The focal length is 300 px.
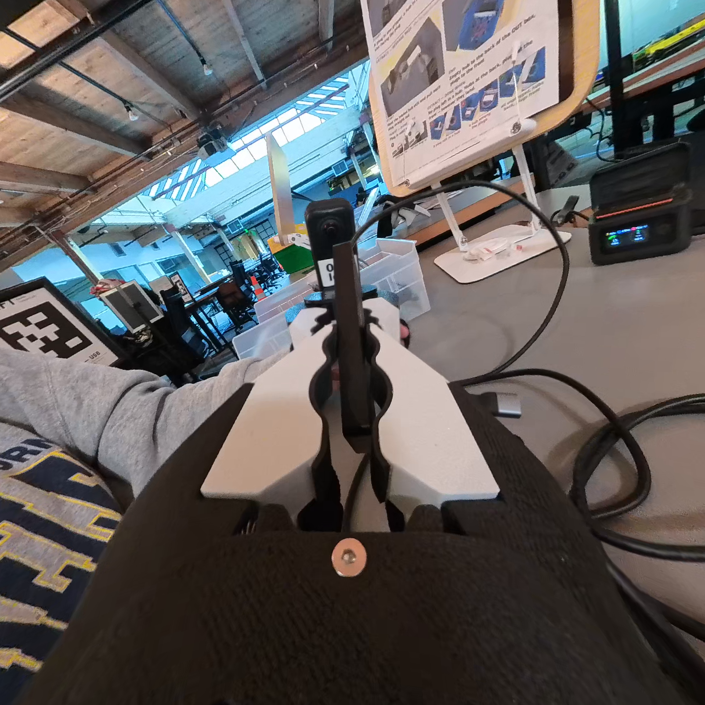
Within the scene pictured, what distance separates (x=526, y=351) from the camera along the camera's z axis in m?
0.27

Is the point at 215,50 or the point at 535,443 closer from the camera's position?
the point at 535,443

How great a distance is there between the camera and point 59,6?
7.980 ft

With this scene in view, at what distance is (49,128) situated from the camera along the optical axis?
3669 millimetres

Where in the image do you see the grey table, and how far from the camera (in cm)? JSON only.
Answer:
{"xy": [629, 324], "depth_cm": 24.2}

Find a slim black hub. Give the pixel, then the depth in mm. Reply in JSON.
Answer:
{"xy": [349, 343], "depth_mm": 129}

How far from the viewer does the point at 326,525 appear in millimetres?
209

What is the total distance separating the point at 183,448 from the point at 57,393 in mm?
374

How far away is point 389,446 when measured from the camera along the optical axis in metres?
0.07

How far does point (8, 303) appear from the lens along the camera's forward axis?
75.2cm

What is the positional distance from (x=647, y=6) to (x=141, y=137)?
6.74 m

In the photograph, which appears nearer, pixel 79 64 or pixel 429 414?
pixel 429 414

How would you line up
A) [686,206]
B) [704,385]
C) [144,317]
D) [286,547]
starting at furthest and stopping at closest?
[144,317] > [686,206] > [704,385] > [286,547]

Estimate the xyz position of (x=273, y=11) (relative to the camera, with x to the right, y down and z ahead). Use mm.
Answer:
(-1032, -4467, 3875)

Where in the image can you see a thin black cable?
[554,306]

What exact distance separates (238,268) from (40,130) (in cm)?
266.7

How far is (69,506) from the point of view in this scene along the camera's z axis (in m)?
0.26

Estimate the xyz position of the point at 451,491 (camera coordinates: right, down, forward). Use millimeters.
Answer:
(21, 30, 64)

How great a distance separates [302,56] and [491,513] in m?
6.72

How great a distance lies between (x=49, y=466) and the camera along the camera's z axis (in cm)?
27.8

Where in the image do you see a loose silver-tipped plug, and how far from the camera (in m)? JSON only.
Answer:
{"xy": [503, 404], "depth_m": 0.222}
